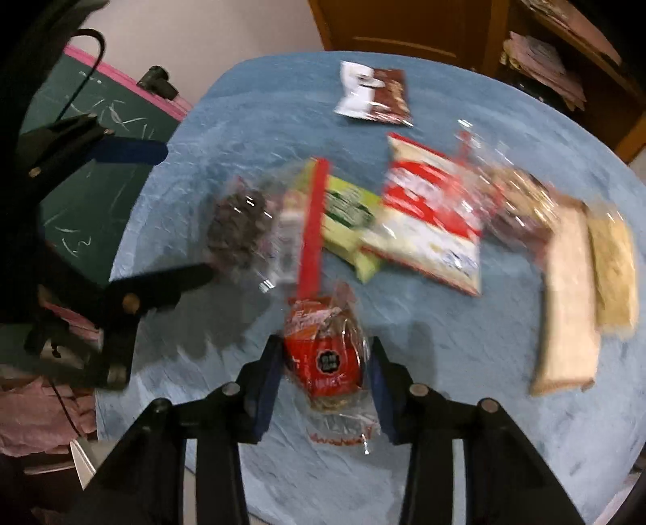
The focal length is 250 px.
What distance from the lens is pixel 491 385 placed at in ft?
0.345

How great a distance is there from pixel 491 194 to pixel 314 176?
0.100 metres

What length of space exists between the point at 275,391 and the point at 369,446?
0.229 ft

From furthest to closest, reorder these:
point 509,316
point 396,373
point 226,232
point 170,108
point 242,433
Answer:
1. point 170,108
2. point 226,232
3. point 509,316
4. point 396,373
5. point 242,433

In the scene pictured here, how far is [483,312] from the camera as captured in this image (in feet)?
0.374

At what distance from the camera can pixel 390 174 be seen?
11.8 cm

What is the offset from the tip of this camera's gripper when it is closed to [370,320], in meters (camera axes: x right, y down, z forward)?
(0.024, -0.014, 0.000)

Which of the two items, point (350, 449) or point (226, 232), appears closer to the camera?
point (350, 449)

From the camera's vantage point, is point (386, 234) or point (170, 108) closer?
point (386, 234)

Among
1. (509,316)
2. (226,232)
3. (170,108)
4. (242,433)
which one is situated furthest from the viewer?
(170,108)

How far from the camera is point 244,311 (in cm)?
14.9

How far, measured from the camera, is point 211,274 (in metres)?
0.117

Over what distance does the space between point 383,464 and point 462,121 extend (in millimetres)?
236

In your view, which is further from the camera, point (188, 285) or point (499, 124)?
point (499, 124)

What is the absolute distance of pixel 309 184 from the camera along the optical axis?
134 mm

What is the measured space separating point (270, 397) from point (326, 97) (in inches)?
8.38

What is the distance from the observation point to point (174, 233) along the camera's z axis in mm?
178

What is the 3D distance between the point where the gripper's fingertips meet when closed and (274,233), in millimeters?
67

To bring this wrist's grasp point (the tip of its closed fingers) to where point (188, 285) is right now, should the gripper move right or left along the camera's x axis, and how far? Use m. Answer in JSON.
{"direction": "left", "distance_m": 0.064}

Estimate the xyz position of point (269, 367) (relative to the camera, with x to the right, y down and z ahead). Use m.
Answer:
(-0.022, 0.035, 0.092)

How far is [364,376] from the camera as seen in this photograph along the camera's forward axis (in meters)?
0.105

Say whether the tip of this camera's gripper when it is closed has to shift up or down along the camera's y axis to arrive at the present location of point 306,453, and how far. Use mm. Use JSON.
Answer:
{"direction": "down", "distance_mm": 71}

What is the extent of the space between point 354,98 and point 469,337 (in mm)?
176

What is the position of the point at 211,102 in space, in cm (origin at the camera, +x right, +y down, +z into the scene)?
(-12.7, -19.9, 20.7)

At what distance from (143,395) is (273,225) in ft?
0.643

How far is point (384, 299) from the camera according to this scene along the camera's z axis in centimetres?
13.0

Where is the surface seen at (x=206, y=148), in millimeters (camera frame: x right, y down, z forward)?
(-109, -121, 189)
